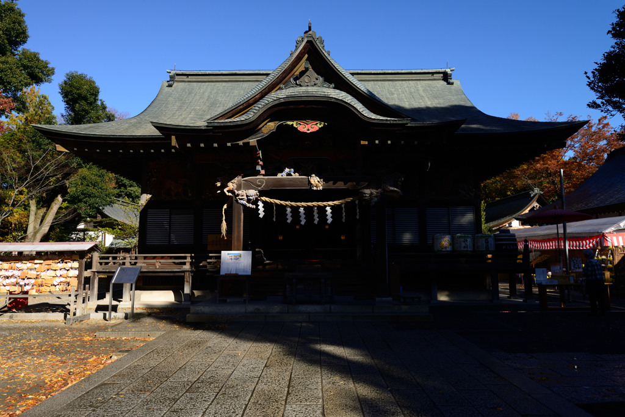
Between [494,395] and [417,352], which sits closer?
[494,395]

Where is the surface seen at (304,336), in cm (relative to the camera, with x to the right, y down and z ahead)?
(-15, 259, 749)

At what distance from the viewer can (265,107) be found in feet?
33.5

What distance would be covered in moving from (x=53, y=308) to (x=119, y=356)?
7.29 meters

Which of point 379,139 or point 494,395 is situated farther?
point 379,139

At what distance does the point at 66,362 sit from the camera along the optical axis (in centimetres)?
607

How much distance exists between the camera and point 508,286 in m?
19.6

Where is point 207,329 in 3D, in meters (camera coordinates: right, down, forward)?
(-2.39, 2.74, 8.35)

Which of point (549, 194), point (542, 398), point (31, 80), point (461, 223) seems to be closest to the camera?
point (542, 398)

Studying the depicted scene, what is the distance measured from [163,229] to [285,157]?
5781 mm

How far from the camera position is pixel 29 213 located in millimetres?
24062

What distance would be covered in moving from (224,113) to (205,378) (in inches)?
335

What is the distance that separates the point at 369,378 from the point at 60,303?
12.7 meters

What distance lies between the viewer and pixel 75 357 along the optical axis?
638 centimetres

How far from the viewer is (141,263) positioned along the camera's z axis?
1188 centimetres

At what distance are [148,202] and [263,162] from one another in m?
5.30

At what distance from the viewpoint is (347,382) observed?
473cm

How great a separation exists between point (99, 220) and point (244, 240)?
23.3 meters

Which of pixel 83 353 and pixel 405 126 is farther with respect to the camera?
pixel 405 126

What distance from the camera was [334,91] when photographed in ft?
34.7

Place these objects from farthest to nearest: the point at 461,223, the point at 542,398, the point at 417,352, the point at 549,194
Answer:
the point at 549,194 → the point at 461,223 → the point at 417,352 → the point at 542,398

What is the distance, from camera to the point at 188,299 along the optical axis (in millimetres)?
11969

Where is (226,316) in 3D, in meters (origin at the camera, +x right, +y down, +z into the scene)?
(-2.14, 2.69, 9.20)
